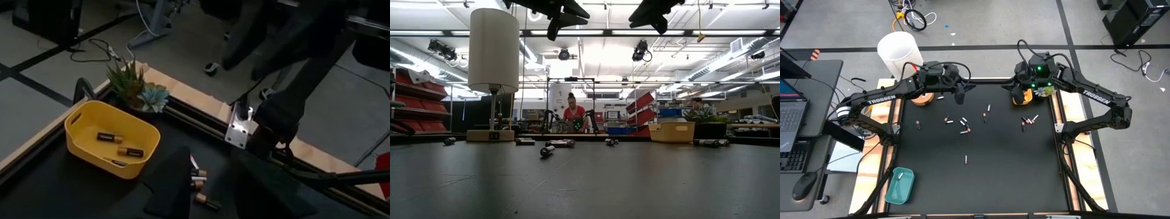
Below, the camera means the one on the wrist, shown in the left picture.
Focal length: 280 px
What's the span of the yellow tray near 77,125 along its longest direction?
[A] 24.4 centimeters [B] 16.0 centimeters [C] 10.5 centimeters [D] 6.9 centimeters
B
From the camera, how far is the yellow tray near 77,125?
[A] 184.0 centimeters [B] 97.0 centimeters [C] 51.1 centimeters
C
